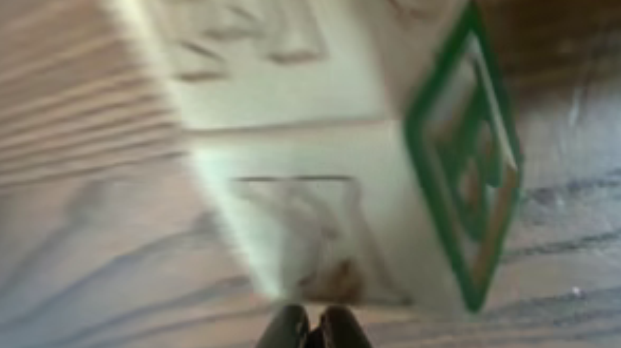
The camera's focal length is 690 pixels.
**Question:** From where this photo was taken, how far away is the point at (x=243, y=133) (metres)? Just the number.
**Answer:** 0.078

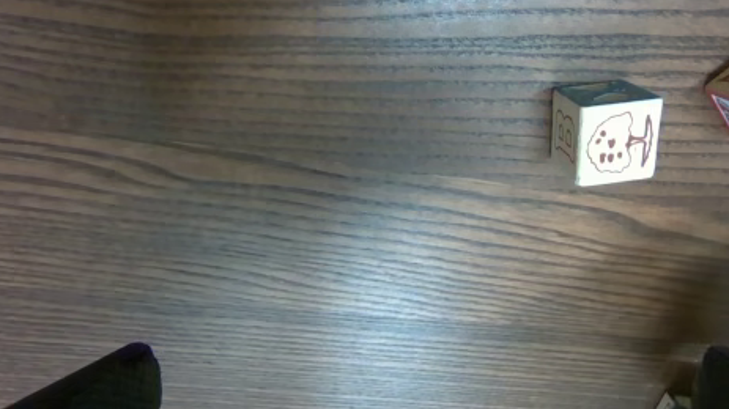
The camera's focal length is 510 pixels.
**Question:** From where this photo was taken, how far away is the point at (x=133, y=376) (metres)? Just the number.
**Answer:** 0.087

